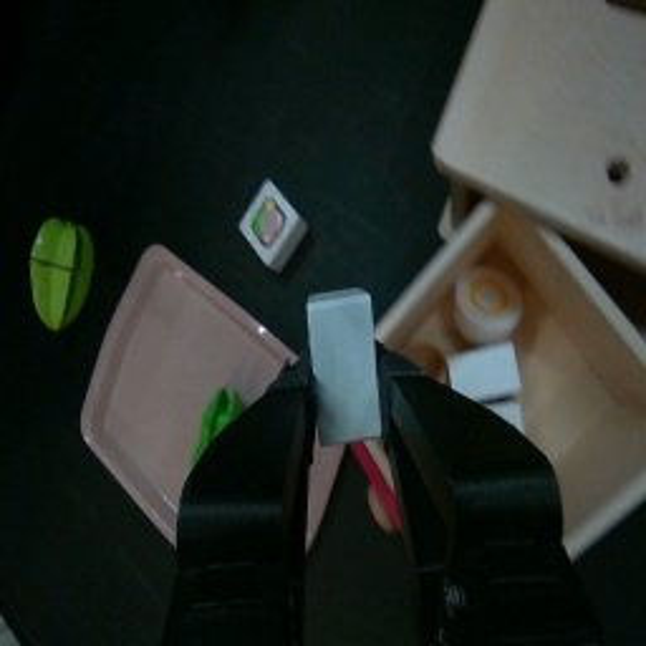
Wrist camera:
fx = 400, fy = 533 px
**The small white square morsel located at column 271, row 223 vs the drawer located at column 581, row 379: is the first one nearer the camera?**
No

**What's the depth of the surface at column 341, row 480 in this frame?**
About 0.284 metres

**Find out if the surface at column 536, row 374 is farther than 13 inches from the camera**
No

